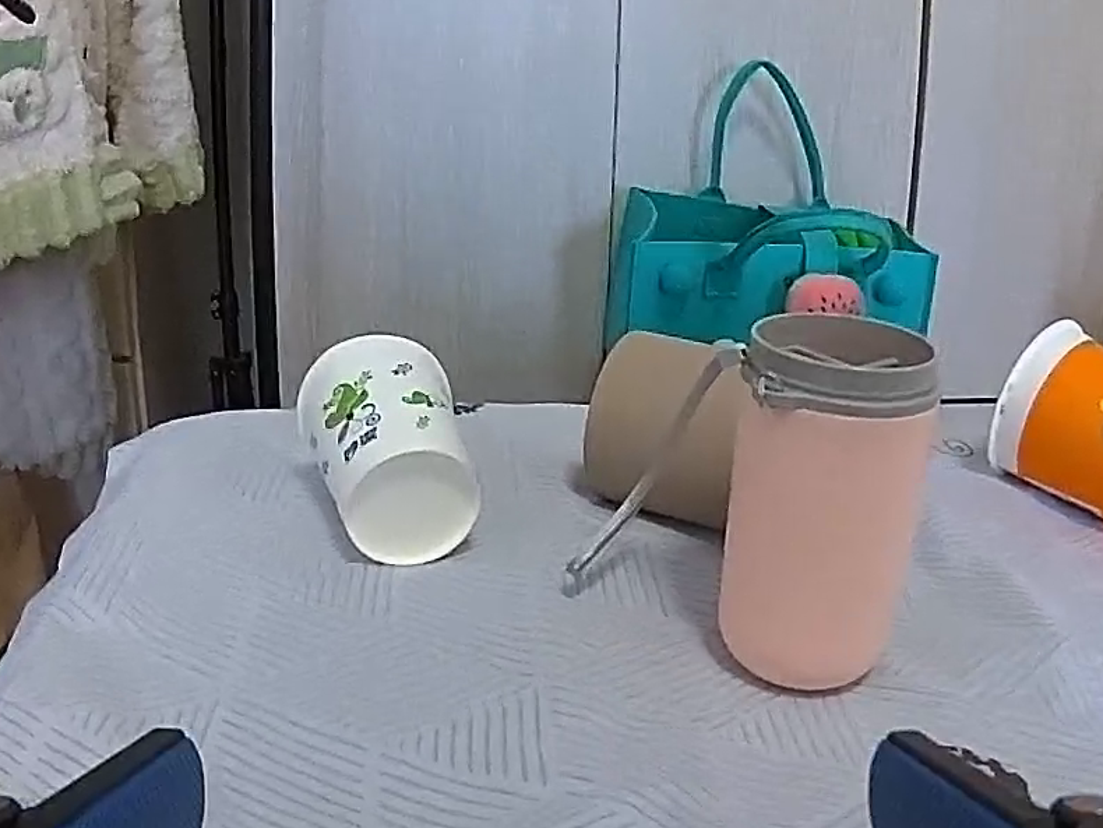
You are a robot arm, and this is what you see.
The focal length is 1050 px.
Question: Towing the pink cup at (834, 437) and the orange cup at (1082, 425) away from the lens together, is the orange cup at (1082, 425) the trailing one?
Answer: no

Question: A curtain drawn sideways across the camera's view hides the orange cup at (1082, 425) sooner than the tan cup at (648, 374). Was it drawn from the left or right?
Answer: right

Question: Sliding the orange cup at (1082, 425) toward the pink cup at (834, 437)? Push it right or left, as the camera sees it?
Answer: left

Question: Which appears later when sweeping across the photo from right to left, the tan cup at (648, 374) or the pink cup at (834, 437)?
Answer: the tan cup

